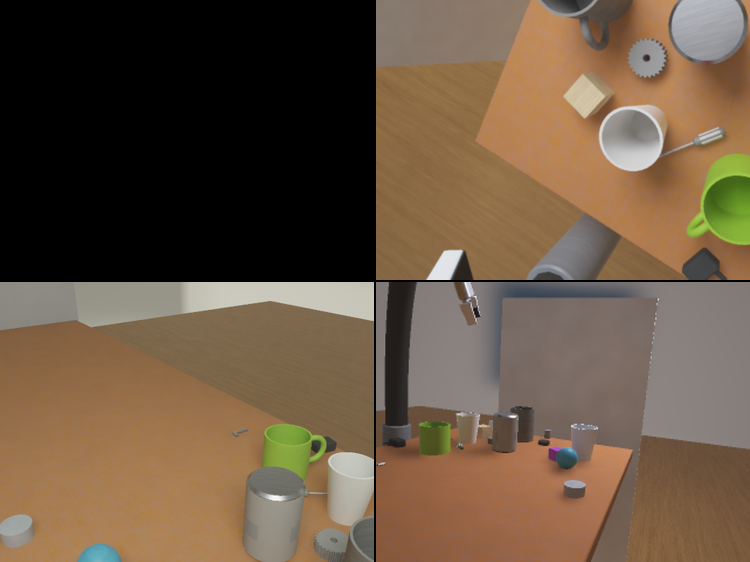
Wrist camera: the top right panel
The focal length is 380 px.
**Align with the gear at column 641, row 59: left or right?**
The gear at column 641, row 59? right.

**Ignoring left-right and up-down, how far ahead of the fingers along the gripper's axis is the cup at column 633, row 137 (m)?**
Around 0.336 m to go.

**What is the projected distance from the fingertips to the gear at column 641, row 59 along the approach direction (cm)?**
Around 35.8 cm forward.

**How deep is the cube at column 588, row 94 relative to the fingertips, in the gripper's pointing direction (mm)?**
That'd be 343 mm.

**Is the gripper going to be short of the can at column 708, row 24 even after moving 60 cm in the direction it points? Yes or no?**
no

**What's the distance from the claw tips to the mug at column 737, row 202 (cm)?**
Something like 38.4 cm.

